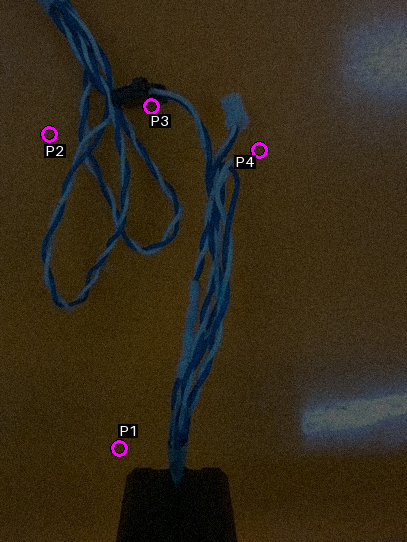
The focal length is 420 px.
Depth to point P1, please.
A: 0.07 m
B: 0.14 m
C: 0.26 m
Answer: B
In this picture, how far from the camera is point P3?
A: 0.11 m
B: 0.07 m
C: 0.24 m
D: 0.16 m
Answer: A
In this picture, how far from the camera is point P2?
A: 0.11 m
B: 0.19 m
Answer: A
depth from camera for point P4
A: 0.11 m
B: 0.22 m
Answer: A
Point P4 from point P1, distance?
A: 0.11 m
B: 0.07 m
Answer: A
